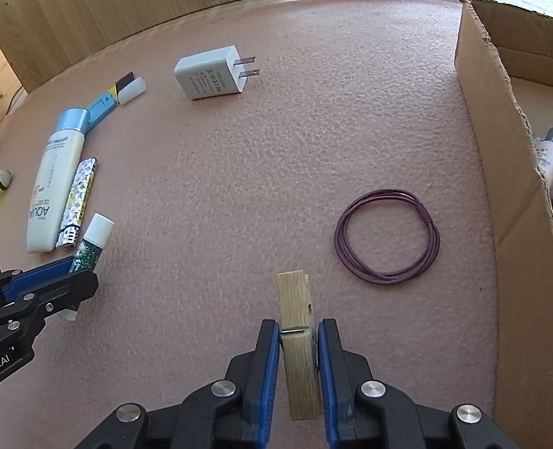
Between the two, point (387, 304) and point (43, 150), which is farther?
point (43, 150)

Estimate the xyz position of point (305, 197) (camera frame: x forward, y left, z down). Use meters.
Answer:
(0.172, -0.016, -0.015)

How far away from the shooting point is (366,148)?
0.176 meters

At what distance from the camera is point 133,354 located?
15.9 cm

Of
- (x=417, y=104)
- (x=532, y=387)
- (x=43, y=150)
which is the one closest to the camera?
(x=532, y=387)

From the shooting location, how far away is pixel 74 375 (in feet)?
0.536

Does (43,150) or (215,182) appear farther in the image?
(43,150)

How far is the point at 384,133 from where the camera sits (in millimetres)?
178

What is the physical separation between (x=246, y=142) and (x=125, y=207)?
3.90 inches

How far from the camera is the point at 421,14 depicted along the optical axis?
0.231 metres

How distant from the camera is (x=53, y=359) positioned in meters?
0.173

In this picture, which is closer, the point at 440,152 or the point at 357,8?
the point at 440,152

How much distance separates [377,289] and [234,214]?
90 millimetres

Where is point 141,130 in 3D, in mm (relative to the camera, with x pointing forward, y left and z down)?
(244, 117, -82)

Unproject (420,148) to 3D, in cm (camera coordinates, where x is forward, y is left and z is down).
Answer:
(16.7, -8.4, -4.7)

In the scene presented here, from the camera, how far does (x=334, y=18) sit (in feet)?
0.826

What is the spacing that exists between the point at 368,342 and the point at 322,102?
15.5 cm

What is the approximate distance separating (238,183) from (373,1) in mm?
254

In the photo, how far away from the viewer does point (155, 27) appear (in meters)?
0.363

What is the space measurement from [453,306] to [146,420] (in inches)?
5.29

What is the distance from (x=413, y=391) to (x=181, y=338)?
0.396 ft

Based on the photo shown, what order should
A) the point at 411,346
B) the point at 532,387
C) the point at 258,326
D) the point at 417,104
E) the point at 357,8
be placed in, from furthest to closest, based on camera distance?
the point at 357,8 → the point at 417,104 → the point at 258,326 → the point at 411,346 → the point at 532,387

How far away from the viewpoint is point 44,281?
154 mm
